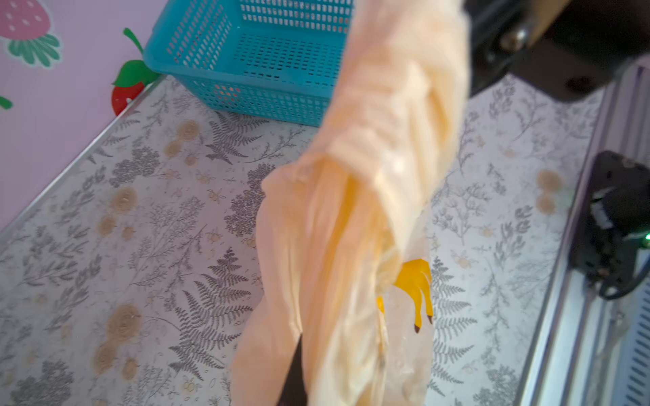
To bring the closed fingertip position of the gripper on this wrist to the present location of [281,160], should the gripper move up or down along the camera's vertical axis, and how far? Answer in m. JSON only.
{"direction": "up", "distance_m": 0.133}

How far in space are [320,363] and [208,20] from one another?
522 mm

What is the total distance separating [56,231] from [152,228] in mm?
152

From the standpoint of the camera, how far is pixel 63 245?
1.127 ft

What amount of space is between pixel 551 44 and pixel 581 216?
42.0cm

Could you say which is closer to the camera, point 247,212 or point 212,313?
point 212,313

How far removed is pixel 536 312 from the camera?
0.996 ft

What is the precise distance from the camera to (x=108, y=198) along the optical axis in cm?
36.5

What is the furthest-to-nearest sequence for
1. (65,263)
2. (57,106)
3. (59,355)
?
1. (57,106)
2. (65,263)
3. (59,355)

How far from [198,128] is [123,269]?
0.238 meters

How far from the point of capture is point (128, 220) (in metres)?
0.353

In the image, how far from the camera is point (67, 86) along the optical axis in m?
0.356

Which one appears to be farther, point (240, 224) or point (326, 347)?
point (240, 224)

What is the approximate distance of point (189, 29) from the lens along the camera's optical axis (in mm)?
364

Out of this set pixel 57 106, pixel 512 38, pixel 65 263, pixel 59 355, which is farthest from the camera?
pixel 57 106

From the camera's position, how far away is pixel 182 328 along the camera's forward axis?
0.307 meters

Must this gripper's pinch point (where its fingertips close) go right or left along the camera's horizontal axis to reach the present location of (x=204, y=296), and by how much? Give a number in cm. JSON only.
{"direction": "left", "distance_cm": 15.4}

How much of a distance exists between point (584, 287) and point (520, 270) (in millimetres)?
82

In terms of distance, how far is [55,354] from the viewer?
0.985 ft

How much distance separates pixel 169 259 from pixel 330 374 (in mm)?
345

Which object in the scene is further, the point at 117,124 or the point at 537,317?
the point at 117,124

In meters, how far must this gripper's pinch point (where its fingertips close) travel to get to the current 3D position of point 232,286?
0.259

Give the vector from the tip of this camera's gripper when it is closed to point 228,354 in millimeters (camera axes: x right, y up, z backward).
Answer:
(-113, -120, -202)

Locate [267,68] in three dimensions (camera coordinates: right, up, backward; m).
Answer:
(-0.091, 0.257, -0.430)

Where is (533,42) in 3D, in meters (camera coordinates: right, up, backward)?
(0.067, 0.049, -0.070)

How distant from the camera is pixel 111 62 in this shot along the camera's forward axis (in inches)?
15.34

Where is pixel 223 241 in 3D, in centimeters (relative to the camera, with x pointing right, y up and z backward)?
(-13.8, -3.9, -34.0)
